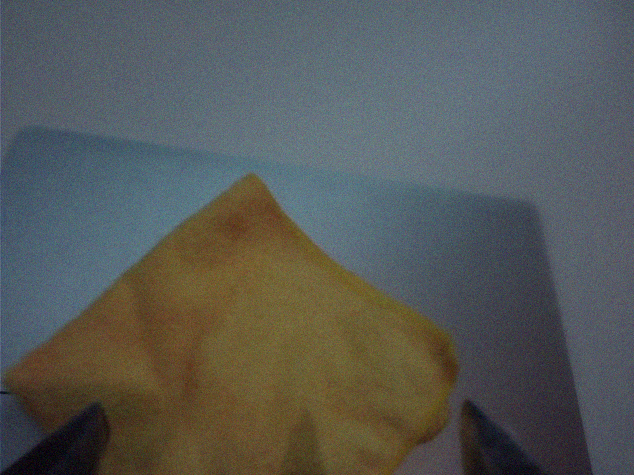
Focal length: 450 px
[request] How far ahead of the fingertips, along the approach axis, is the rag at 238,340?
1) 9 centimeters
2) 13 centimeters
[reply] 1
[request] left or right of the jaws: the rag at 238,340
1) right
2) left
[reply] 2
